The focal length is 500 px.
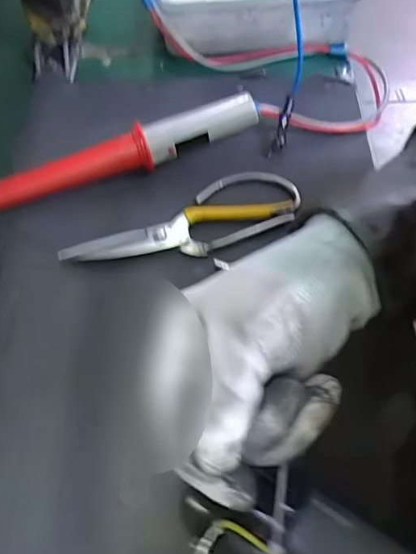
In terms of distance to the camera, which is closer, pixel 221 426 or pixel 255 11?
pixel 221 426

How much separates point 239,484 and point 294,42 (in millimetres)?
473

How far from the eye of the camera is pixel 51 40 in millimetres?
514

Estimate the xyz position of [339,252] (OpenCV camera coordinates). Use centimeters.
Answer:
(6.3, -1.2, 23.8)

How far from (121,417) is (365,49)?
5.095 feet

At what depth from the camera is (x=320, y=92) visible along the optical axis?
51.2 centimetres

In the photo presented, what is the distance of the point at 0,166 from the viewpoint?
27.74 inches

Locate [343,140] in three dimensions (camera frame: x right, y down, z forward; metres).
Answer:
(0.129, -0.129, 0.471)

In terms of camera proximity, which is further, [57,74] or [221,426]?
[57,74]

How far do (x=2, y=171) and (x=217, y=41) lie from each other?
0.373 meters

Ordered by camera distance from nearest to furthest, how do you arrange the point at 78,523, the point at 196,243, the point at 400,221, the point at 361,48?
1. the point at 400,221
2. the point at 78,523
3. the point at 196,243
4. the point at 361,48

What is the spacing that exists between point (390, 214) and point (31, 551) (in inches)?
11.16

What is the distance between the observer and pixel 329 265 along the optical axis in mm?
230

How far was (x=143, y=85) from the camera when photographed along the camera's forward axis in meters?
0.526

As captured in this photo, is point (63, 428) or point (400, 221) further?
point (63, 428)

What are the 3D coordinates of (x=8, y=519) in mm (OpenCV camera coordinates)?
(-125, 151, 315)

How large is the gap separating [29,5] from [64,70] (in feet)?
0.223

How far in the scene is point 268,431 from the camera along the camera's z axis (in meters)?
0.213

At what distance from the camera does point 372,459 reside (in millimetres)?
327

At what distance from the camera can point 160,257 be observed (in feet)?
1.308

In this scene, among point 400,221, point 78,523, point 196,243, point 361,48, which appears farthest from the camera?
point 361,48

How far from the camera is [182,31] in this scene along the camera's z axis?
1.646 feet

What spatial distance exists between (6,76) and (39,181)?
0.837 ft
